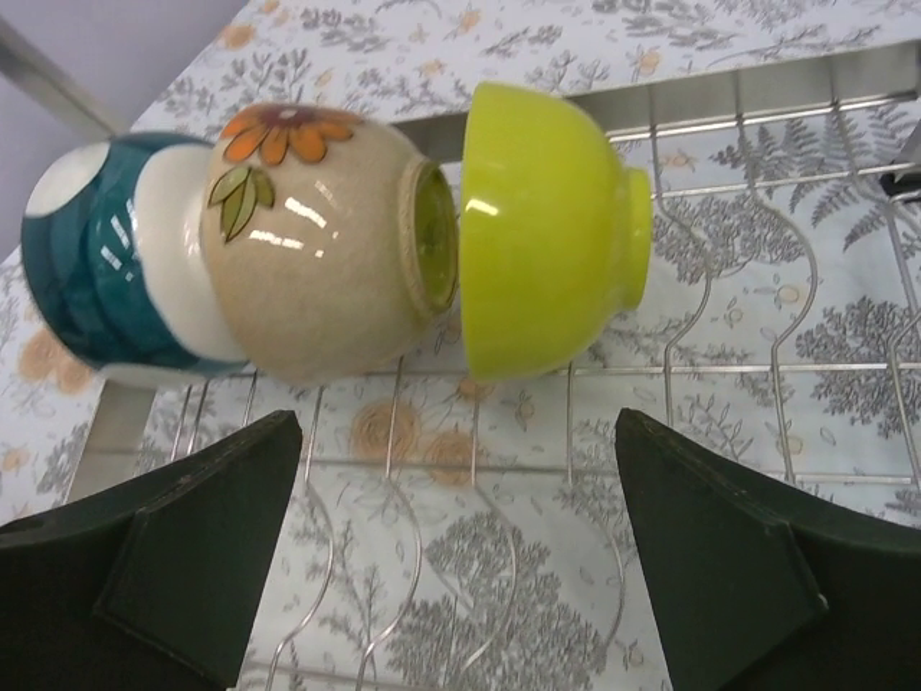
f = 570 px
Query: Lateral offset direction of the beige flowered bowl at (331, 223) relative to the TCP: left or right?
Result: Left.
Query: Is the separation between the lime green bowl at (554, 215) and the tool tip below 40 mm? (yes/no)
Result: No.
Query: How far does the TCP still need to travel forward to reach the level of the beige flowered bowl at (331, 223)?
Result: 68 mm.
